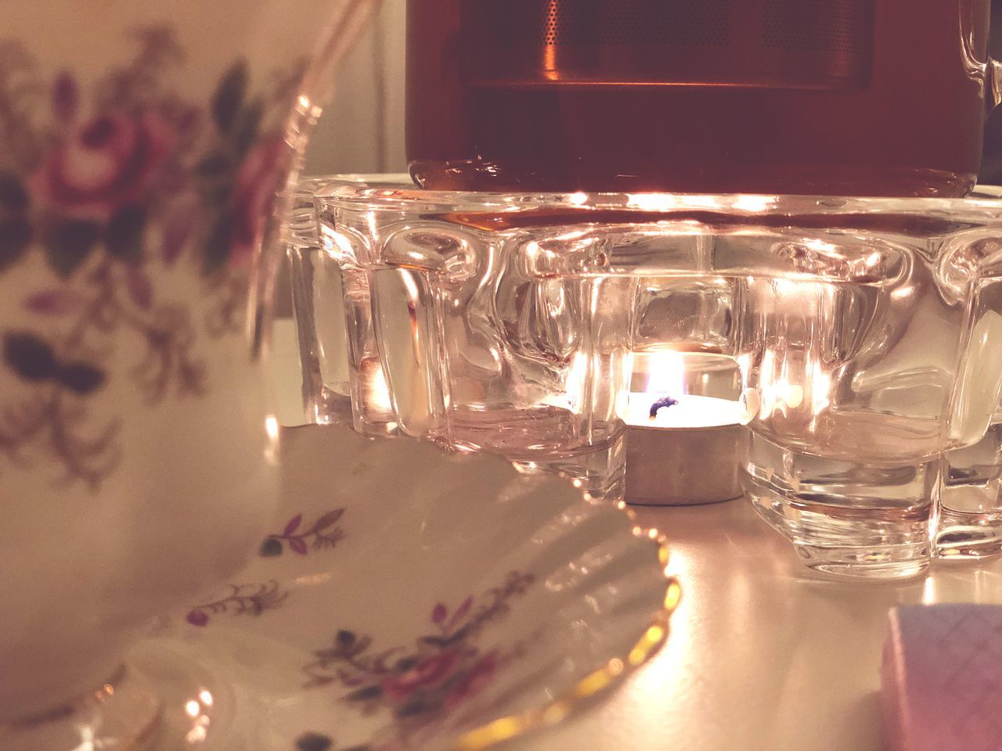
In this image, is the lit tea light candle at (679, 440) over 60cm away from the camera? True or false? False.
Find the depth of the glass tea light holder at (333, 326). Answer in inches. 17
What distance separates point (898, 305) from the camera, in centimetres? 37
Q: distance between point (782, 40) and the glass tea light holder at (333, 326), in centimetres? 15
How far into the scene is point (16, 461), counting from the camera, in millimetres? 211
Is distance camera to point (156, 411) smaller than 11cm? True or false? False.
